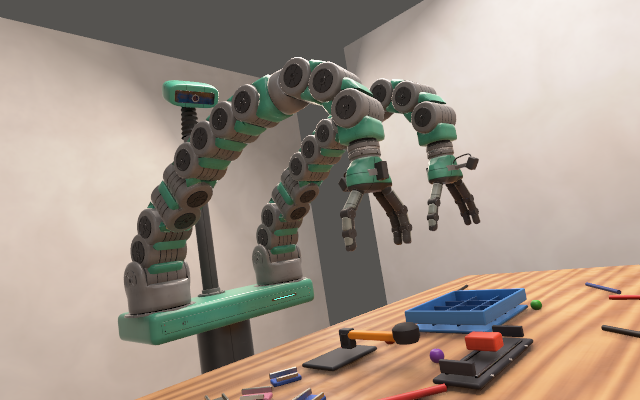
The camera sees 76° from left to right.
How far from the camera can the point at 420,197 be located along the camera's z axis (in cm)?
248.3

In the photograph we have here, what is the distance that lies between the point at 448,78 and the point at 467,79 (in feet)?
0.376

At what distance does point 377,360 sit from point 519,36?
1958mm

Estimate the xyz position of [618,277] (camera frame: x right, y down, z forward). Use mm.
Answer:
(841, 218, 1154)

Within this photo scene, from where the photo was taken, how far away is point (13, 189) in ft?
6.944

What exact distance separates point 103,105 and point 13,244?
94.8 centimetres

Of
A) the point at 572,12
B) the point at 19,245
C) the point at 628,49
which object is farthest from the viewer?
the point at 19,245

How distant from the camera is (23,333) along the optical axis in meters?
2.035

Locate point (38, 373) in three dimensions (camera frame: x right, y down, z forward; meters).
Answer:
(-1.407, 0.867, 2.047)

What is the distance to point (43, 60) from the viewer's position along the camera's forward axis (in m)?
2.330

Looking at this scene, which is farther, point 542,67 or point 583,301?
point 542,67

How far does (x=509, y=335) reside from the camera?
0.694 metres

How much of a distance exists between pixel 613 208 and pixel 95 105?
281.5cm

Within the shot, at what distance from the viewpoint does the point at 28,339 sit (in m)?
2.045

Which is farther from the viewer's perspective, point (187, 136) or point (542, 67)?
point (542, 67)

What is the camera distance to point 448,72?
2336 mm

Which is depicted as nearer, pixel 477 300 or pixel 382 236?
pixel 477 300

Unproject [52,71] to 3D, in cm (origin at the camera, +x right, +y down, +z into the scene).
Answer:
(-153.6, -73.8, 235.2)

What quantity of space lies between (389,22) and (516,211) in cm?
140.4

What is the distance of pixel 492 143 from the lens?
217.7cm

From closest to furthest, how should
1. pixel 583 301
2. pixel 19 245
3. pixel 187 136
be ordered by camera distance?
pixel 583 301, pixel 187 136, pixel 19 245

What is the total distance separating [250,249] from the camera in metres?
3.093

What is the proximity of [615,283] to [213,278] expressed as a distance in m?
1.161
